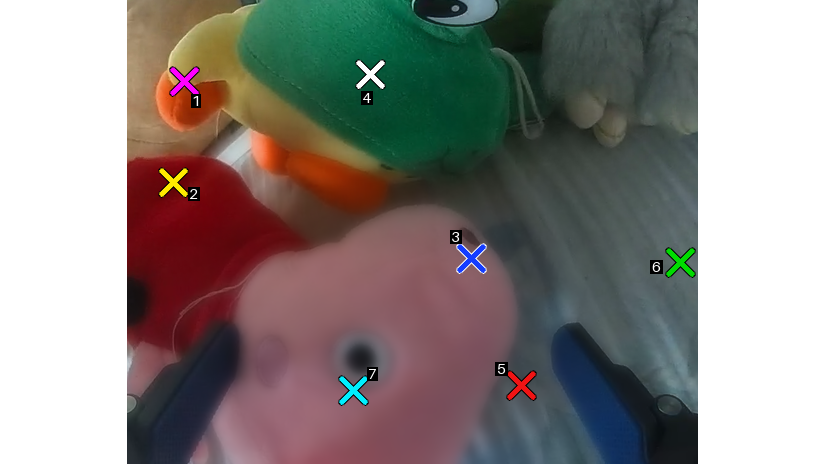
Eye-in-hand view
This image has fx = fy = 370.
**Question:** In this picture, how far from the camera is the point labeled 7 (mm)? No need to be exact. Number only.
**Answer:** 88

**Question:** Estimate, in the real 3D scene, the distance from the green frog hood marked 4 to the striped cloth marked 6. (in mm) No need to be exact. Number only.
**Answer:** 133

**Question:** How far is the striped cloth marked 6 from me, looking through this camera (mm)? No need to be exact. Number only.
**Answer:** 120

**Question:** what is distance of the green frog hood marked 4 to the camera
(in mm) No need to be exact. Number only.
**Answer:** 101

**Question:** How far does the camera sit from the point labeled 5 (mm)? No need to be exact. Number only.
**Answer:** 126

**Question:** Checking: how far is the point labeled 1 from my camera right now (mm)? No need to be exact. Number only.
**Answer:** 136

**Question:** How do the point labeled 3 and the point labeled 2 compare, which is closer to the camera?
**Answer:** point labeled 3

